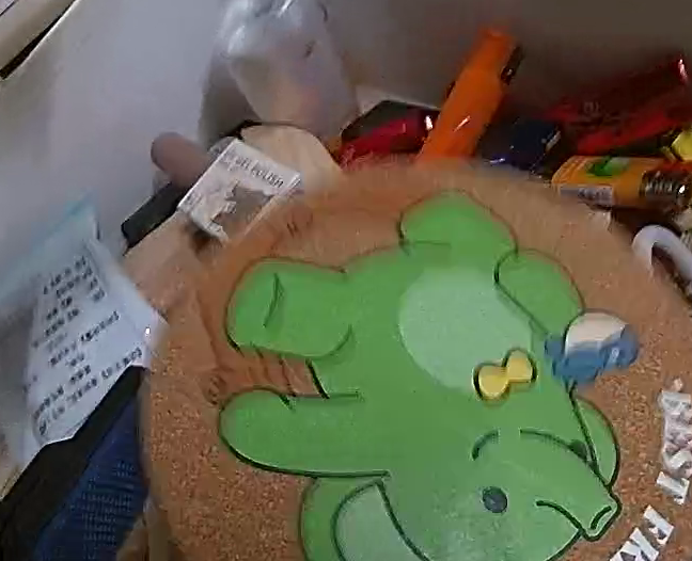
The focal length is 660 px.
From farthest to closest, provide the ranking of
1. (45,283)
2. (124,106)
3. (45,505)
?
(124,106), (45,283), (45,505)

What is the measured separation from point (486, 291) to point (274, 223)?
0.123 ft

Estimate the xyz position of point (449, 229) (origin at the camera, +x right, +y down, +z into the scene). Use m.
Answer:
(0.017, -0.008, 0.110)

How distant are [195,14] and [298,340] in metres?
0.203

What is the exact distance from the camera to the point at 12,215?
0.222 meters

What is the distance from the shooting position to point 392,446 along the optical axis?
0.094 m

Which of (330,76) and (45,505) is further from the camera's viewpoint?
(330,76)

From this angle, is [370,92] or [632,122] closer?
[632,122]

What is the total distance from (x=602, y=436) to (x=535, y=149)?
14.1cm

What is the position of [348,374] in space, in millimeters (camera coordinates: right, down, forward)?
(0, 14, 99)

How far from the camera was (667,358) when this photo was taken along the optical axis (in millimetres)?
96

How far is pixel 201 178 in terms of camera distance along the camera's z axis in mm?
217

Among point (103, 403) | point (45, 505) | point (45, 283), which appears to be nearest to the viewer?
point (45, 505)

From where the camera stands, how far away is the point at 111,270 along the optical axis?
0.195m

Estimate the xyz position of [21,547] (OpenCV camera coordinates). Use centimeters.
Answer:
(-4.3, 3.5, 7.3)

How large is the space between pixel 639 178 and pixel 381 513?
142 mm

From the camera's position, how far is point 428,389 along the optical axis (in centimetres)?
9.7

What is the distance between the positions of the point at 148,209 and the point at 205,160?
0.055m

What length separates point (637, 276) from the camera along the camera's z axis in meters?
0.104

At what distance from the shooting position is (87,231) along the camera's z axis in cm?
20.3

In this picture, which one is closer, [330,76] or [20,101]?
[20,101]

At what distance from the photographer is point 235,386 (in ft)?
0.328

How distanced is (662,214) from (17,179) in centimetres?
22.1
